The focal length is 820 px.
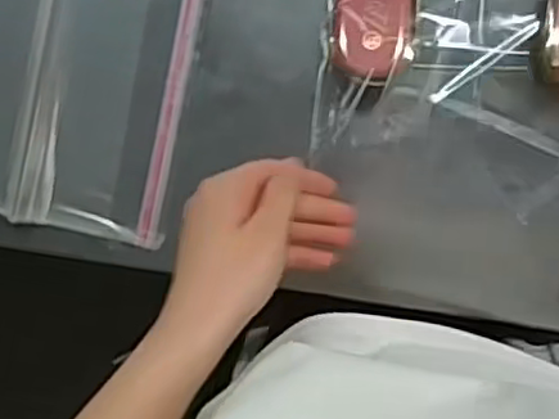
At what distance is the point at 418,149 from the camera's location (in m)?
0.539

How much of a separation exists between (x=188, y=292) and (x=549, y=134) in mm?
257

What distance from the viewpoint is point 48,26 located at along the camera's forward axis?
0.544 m

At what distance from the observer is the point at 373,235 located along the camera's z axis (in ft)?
1.815

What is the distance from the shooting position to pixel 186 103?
55.8 centimetres

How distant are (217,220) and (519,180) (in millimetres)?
215

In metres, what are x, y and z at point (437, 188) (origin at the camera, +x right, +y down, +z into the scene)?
(0.106, -0.014, 0.547)

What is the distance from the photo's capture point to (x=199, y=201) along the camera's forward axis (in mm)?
450

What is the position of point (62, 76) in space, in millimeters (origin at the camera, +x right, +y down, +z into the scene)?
(-144, -89, 552)

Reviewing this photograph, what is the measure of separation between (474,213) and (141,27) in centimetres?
25.7

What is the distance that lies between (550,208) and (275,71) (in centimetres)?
20.4

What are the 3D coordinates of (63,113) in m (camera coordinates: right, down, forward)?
(-0.144, -0.065, 0.556)

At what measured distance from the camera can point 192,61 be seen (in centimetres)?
55.1

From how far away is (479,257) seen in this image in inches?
21.83

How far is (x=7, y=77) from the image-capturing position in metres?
0.551

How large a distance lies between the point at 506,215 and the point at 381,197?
0.085m

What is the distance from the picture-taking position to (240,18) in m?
0.535

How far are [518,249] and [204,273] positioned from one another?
0.230 metres
